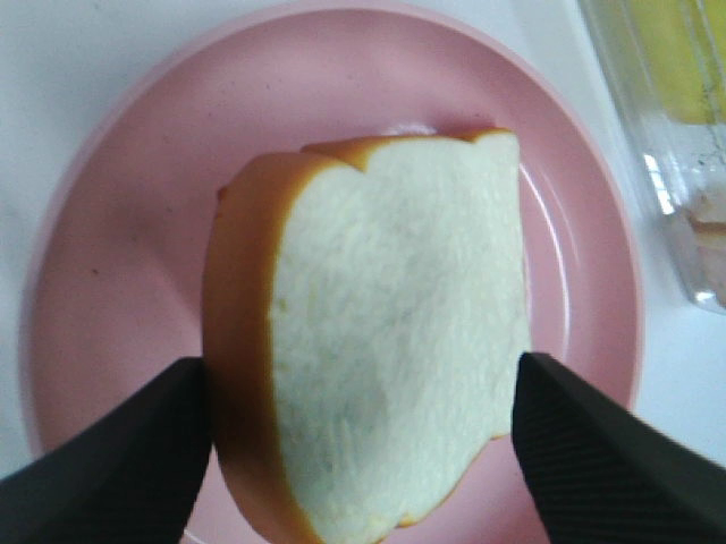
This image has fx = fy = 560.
range to the spot at pixel (174, 461) (cm): 9.9
the spot at pixel (292, 85) distance to camera (cm): 18.2
the spot at pixel (174, 461) to the spot at pixel (284, 482) straight line (cm): 2.0
camera range to the spot at pixel (522, 99) (cm): 19.8
the spot at pixel (119, 258) z distance from camera (cm): 16.2
